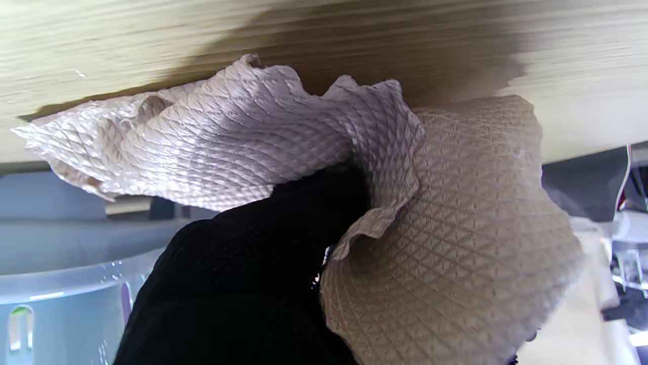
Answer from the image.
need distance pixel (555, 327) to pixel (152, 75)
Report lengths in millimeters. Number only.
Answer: 616
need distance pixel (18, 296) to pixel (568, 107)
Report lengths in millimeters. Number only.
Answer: 302
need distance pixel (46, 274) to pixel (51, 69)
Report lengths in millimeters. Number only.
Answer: 105
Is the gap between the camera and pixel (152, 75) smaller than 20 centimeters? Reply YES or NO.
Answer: YES.
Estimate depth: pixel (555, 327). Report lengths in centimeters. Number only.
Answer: 44
